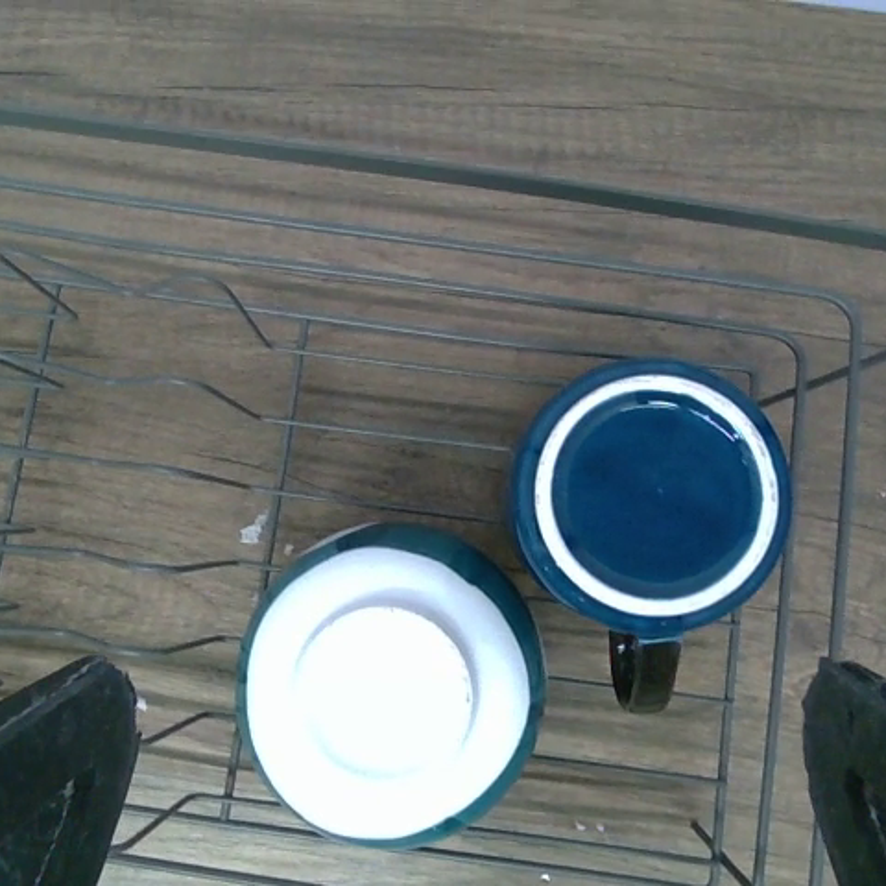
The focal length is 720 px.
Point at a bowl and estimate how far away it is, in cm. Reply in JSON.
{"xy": [388, 687], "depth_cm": 22.2}
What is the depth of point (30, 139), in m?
0.337
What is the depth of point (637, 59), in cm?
34.4
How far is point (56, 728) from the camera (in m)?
0.077
